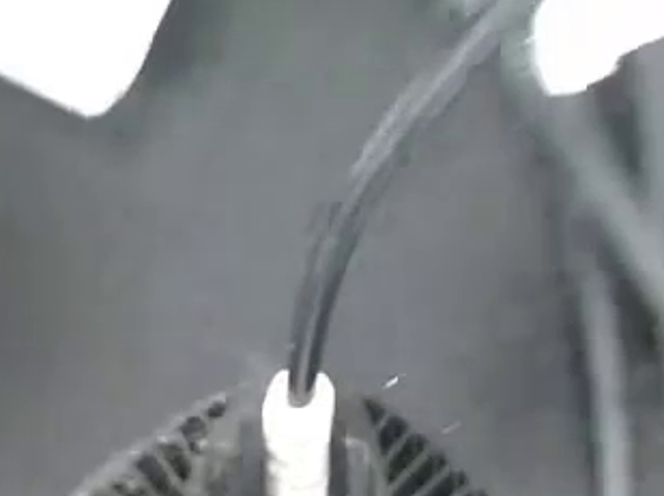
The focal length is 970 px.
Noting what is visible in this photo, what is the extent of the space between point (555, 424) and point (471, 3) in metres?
0.082

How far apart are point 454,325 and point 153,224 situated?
57 mm

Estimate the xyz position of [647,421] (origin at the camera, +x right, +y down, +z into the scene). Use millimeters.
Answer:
(60, 33, 183)

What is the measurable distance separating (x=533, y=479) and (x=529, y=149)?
68 mm

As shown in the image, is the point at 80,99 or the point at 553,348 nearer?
the point at 80,99

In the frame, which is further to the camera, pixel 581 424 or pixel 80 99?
pixel 581 424

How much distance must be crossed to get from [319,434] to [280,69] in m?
0.066

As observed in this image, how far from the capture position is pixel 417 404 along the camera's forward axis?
184 millimetres

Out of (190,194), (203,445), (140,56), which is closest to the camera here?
(203,445)

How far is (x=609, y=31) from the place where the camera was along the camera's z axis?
0.479 ft

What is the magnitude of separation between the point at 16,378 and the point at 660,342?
121 mm

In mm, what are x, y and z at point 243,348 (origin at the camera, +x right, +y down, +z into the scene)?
(-16, 19, 182)

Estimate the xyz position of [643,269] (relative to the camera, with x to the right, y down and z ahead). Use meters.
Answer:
(0.055, 0.004, 0.171)

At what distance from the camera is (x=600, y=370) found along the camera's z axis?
0.179m

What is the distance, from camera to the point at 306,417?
0.122 meters

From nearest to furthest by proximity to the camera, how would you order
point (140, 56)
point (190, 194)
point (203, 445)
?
point (203, 445)
point (140, 56)
point (190, 194)

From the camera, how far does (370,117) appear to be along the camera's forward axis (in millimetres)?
164

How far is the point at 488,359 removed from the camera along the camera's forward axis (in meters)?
0.180

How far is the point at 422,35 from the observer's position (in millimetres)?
158

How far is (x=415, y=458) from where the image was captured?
0.114 metres

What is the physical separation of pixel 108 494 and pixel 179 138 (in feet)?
0.254

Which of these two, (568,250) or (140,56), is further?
(568,250)

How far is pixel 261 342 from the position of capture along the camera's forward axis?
0.594 ft
